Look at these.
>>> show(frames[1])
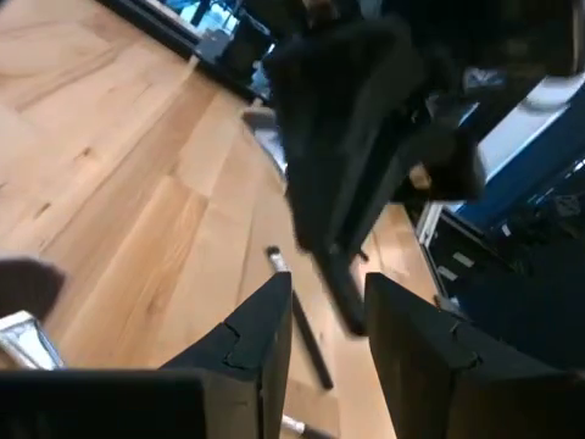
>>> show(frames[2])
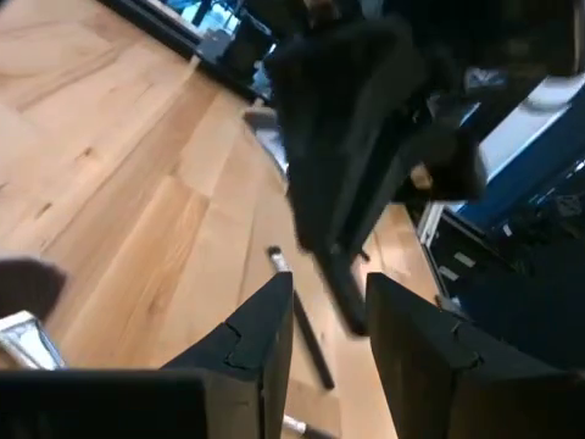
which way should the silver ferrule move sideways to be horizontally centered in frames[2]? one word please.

Right.

